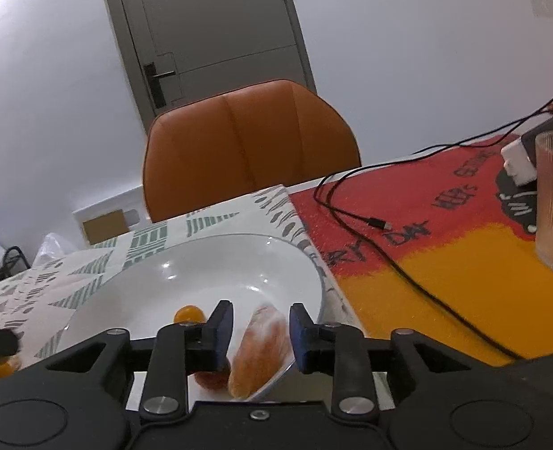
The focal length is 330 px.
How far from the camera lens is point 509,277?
8.55 inches

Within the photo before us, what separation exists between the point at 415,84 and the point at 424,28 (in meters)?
0.182

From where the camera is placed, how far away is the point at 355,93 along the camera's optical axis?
1.238m

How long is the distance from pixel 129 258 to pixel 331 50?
4.107ft

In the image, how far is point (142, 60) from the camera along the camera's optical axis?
138.5 centimetres

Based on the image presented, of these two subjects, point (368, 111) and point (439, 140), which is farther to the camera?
point (368, 111)

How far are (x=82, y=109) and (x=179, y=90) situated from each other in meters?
0.513

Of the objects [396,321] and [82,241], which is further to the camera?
[82,241]

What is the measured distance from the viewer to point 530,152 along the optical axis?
30.7 centimetres

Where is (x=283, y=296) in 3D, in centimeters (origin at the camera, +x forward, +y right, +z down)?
(23.6, 0.5, 5.1)

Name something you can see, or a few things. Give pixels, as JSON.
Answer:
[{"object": "black cable", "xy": [383, 247]}]

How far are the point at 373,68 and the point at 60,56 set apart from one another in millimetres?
1472

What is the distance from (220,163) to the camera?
0.718m

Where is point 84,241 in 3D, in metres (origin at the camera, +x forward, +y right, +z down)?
(1.587, -1.037, 0.089)

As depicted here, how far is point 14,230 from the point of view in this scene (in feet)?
4.933

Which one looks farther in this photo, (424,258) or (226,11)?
(226,11)

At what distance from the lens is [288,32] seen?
148.6cm

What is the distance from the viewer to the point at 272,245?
272 mm
